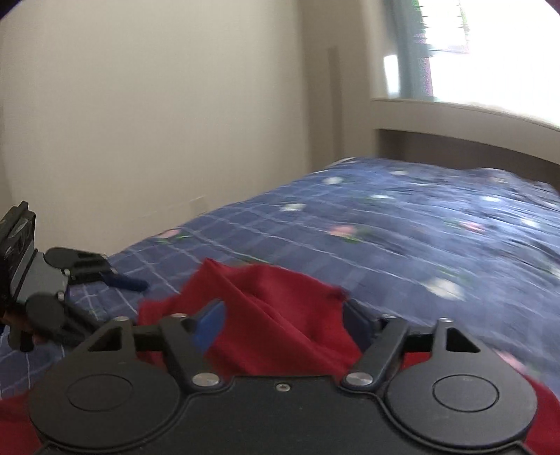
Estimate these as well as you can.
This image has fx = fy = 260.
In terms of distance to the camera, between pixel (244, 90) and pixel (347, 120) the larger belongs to pixel (347, 120).
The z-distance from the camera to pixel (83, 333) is 17.9 cm.
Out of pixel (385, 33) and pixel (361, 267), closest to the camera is pixel (361, 267).
